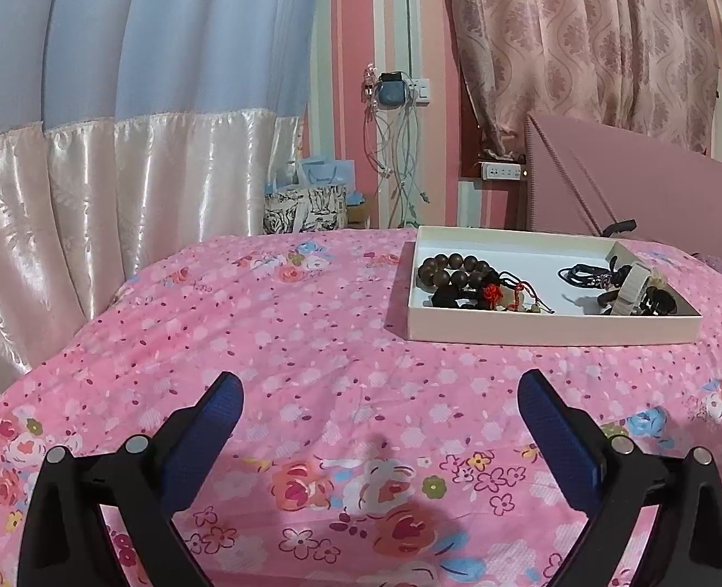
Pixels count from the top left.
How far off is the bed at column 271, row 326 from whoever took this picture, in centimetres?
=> 30.4 cm
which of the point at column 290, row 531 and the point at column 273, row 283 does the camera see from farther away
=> The point at column 273, row 283
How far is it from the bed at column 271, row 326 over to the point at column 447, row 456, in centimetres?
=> 19.6 cm
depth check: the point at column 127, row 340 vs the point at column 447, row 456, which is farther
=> The point at column 127, row 340
